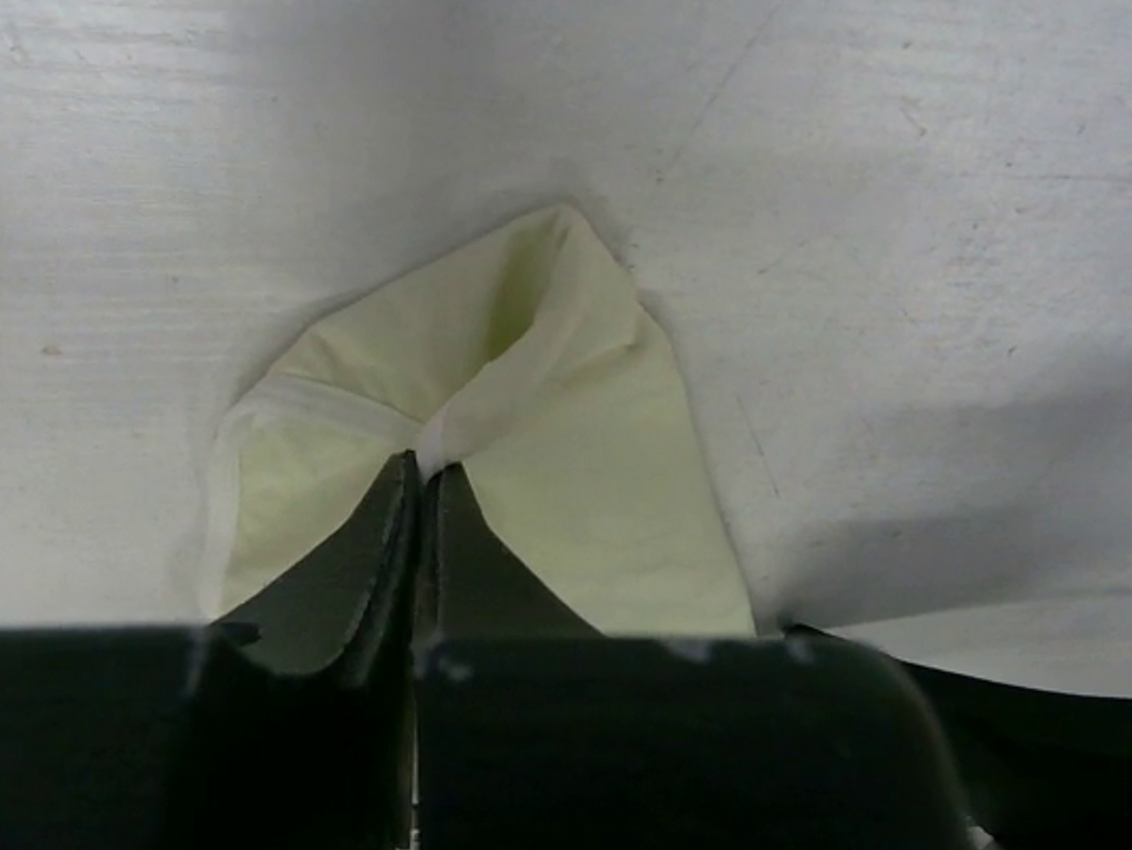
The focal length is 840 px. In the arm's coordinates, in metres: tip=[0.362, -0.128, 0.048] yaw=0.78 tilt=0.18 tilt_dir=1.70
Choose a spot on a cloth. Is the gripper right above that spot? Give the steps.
Cloth: pixel (510, 360)
Where the gripper would land: (422, 359)
Error right in the image: about 0.017 m
Error up in the image: about 0.002 m
Image right, in the arm's axes = (cos(yaw), sin(yaw)) = (cos(0.78), sin(0.78)) = (0.711, 0.703)
Image up, in the arm's axes = (-sin(yaw), cos(yaw)) = (-0.703, 0.711)
Move = error right * image right + error up * image up = 0.017 * (0.711, 0.703) + 0.002 * (-0.703, 0.711) = (0.011, 0.013) m
Goal = tip + move = (0.362, -0.128) + (0.011, 0.013) = (0.373, -0.115) m
Distance to move = sqrt(0.011^2 + 0.013^2) = 0.017 m
Lined up (within 0.02 m)? 0.017 < 0.02, so yes
